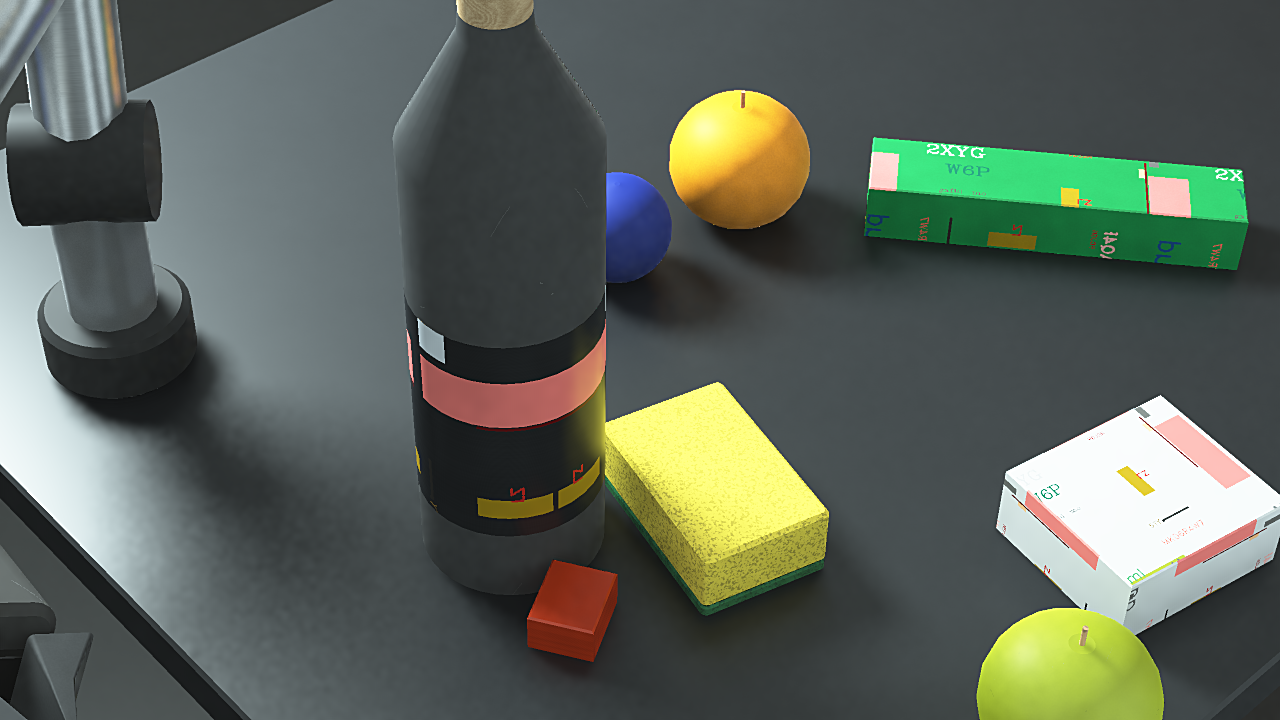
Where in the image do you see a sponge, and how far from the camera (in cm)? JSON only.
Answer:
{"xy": [714, 498], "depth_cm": 103.6}

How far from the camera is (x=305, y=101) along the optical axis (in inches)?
52.33

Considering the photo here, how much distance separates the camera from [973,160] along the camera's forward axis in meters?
1.237

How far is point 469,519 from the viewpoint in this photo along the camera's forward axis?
1012mm

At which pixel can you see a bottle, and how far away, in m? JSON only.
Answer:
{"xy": [505, 302], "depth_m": 0.920}

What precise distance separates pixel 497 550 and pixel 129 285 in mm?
242

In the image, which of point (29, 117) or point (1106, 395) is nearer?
point (29, 117)

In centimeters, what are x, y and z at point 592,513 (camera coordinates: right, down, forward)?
(-2.2, 7.1, 103.6)

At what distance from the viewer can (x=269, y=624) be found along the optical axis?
1.026m

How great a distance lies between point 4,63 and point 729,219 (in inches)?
15.83

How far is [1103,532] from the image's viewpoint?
1.021m

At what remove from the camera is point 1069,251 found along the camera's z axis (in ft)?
4.034

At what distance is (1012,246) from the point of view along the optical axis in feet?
4.043

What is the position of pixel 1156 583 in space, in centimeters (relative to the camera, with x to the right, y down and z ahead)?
(23.4, 10.1, 100.8)

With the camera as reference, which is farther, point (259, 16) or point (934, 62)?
point (259, 16)

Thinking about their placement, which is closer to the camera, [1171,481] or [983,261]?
[1171,481]

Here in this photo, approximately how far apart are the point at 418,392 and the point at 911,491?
261 millimetres

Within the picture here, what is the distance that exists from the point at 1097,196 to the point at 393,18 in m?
0.460

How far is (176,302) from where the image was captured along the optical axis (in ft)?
3.736
